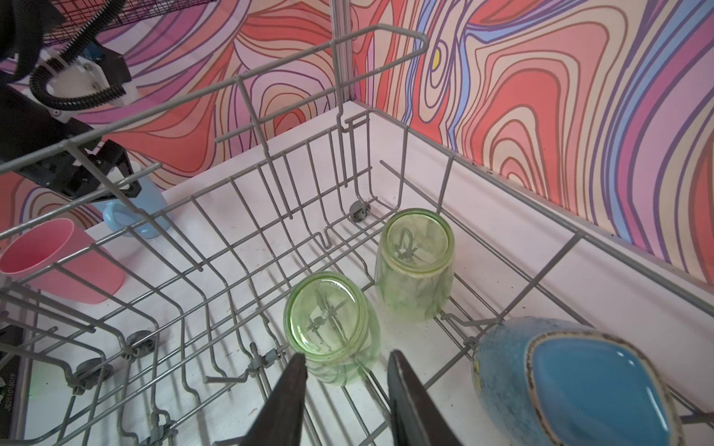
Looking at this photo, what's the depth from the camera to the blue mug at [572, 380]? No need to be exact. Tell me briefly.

Maybe 112 millimetres.

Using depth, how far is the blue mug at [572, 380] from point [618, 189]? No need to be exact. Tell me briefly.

~388 millimetres

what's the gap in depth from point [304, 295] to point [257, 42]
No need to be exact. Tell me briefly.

345 millimetres farther.

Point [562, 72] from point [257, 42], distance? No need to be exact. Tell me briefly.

Estimated: 553 millimetres.

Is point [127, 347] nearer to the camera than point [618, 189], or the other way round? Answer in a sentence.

Pretty sure it's point [127, 347].

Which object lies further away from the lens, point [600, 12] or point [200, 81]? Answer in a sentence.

That would be point [200, 81].

